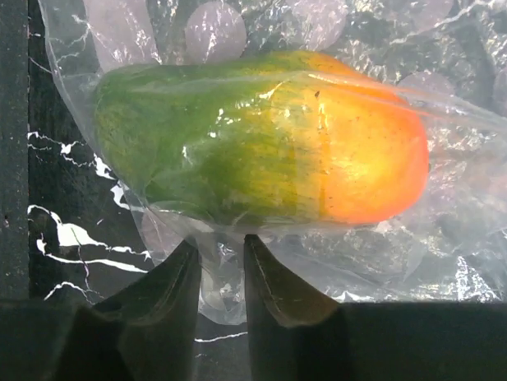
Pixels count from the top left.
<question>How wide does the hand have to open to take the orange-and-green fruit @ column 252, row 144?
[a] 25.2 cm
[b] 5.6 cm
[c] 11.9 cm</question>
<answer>b</answer>
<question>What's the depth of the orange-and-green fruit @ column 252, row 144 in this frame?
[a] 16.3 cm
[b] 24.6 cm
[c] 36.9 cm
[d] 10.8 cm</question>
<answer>d</answer>
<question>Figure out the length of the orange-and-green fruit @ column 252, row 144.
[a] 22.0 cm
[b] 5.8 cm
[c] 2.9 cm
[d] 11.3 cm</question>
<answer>d</answer>
